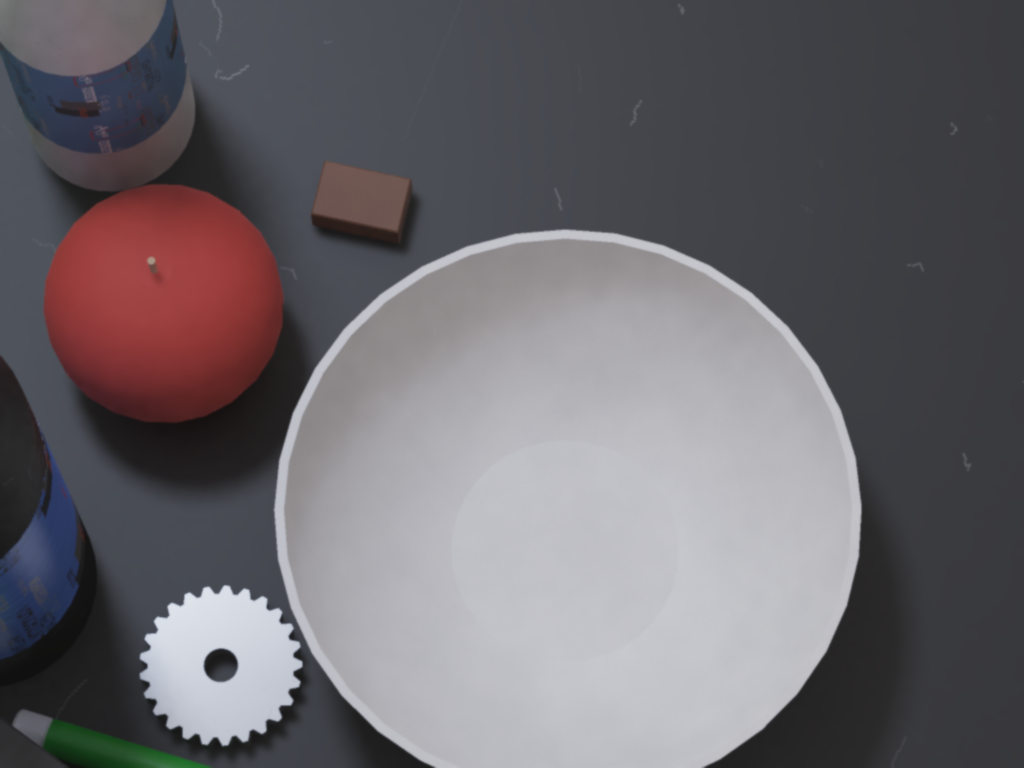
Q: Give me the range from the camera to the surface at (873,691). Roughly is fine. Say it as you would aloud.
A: One hundred twenty-seven centimetres
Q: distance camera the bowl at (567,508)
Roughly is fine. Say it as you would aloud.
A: One hundred twenty-eight centimetres
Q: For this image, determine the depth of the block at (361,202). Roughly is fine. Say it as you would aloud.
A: One hundred thirty centimetres
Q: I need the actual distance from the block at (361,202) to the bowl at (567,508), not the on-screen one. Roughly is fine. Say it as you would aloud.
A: Thirteen centimetres
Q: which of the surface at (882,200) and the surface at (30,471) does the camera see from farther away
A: The surface at (882,200)
